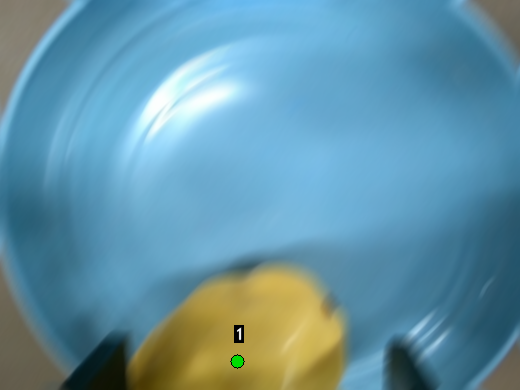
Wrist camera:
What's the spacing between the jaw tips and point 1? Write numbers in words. three centimetres
